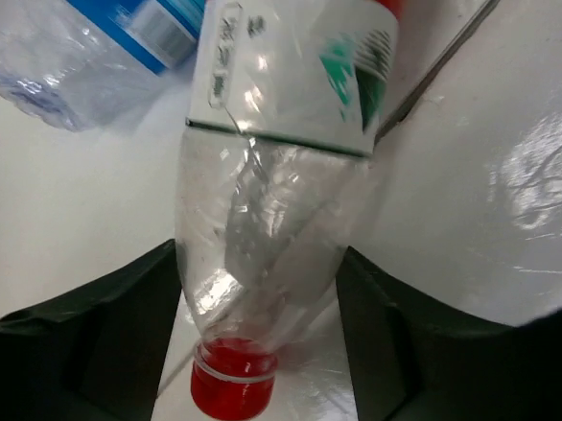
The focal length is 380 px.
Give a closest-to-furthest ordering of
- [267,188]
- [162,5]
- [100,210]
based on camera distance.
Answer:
[267,188]
[162,5]
[100,210]

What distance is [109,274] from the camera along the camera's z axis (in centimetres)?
10.4

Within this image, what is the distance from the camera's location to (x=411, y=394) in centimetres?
6.9

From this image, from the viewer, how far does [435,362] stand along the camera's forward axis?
5.9 centimetres

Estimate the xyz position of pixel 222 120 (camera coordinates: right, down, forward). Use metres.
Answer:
(-0.017, -0.026, 0.107)

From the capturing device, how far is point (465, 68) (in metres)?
0.15

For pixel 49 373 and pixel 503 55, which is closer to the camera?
pixel 49 373

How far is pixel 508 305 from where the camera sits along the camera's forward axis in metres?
0.14

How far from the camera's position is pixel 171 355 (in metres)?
0.18

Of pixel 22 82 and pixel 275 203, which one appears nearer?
pixel 275 203

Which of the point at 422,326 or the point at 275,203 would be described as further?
the point at 275,203

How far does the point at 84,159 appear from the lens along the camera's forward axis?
195 millimetres

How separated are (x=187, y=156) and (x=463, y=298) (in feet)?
0.39

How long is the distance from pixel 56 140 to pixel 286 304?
0.16 meters

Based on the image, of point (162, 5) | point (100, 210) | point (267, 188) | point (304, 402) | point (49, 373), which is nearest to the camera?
point (49, 373)

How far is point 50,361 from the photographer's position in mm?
62

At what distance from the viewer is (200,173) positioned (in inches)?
4.43

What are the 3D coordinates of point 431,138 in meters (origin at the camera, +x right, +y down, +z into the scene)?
(0.060, -0.029, 0.150)

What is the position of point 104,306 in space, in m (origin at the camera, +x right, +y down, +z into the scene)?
(-0.039, 0.021, 0.083)

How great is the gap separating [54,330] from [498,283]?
148mm

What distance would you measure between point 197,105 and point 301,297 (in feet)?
0.23

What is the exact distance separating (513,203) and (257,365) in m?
0.11

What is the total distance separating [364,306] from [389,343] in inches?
0.88
